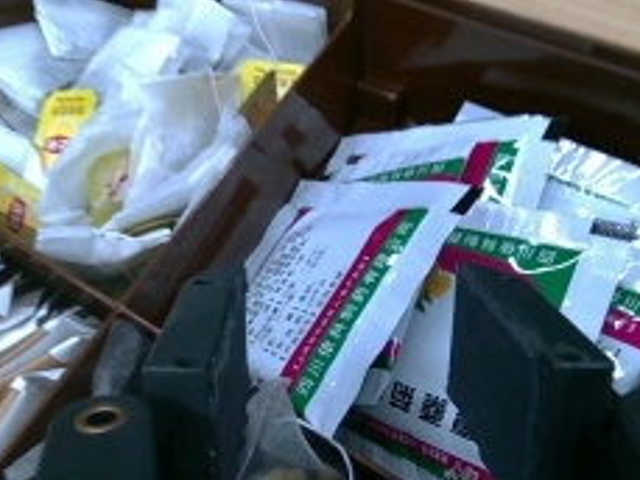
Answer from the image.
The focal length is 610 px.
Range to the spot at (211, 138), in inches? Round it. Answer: Roughly 8 in
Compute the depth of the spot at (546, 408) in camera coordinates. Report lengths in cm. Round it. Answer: Roughly 7 cm
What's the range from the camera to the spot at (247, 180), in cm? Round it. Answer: Roughly 18 cm
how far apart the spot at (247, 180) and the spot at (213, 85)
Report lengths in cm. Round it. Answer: Roughly 4 cm
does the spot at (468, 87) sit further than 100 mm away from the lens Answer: Yes
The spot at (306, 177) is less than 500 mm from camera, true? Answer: Yes
